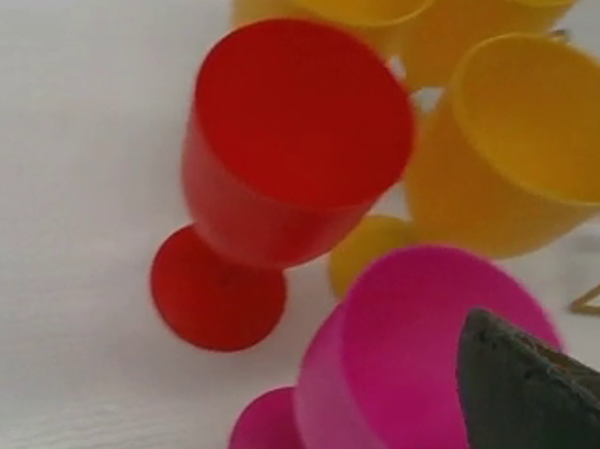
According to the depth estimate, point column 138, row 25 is forty-nine centimetres from the camera.
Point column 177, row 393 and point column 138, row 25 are twenty-three centimetres apart.
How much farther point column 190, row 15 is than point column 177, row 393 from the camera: eleven centimetres.
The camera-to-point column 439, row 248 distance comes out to twenty-eight centimetres.
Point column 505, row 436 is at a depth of twelve centimetres.
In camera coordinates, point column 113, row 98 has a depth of forty-six centimetres.
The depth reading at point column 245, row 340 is forty-two centimetres.
